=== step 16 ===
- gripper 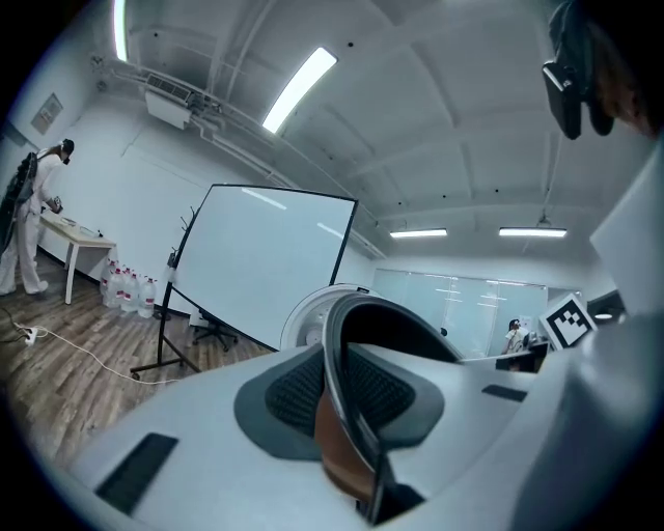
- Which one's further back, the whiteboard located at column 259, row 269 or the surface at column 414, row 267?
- The surface at column 414, row 267.
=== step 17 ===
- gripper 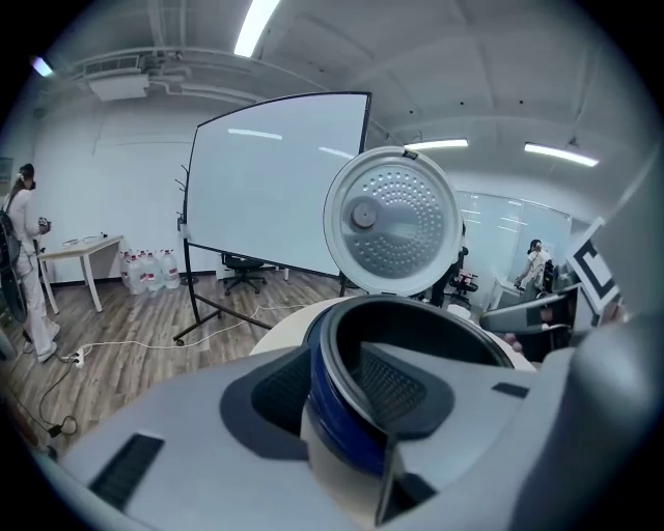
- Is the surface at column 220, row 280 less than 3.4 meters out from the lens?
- Yes.
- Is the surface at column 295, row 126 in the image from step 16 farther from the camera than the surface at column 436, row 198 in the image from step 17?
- Yes.
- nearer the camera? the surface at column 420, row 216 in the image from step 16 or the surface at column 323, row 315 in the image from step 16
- The surface at column 323, row 315 in the image from step 16.
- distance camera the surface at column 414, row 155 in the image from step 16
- About 2.20 meters.
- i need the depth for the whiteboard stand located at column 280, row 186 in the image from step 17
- About 0.67 meters.
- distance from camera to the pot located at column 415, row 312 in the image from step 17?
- About 0.17 meters.
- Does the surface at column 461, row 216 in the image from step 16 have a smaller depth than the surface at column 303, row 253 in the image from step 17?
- No.
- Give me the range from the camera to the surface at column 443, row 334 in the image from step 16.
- About 2.64 meters.
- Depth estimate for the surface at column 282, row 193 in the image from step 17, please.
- About 0.68 meters.
